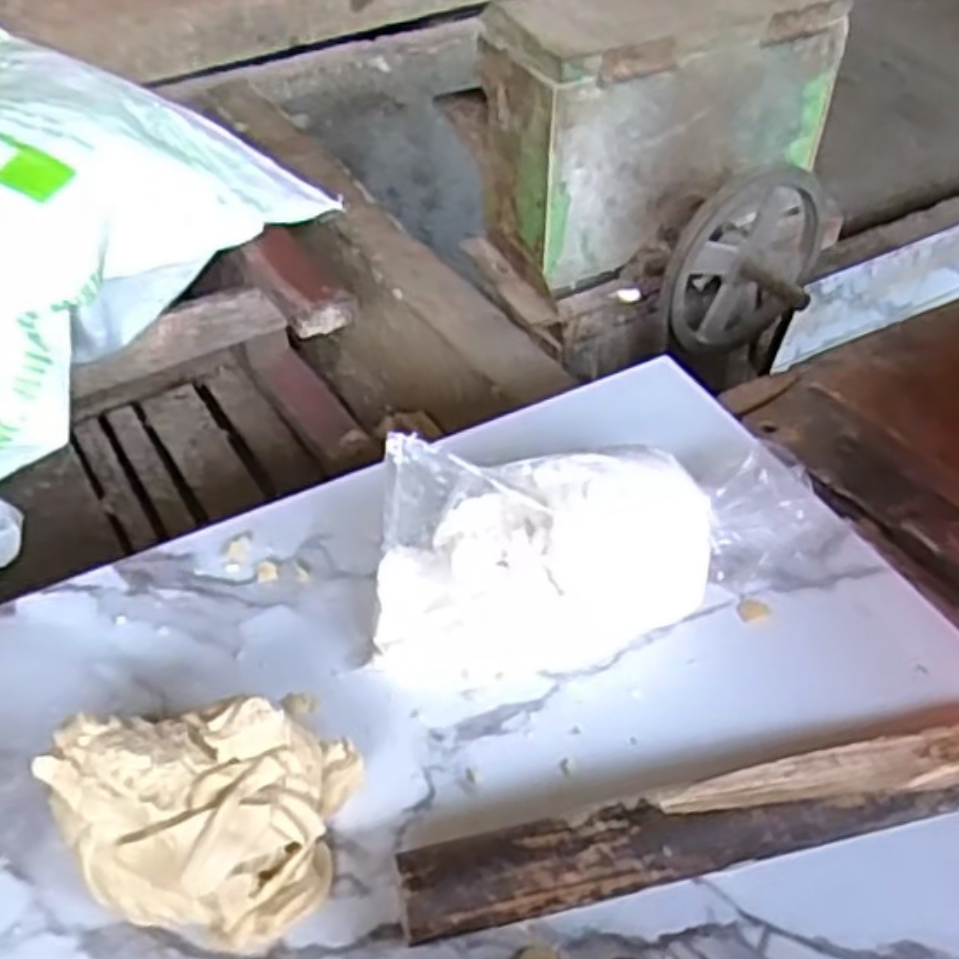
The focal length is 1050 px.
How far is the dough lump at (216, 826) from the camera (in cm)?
42.0
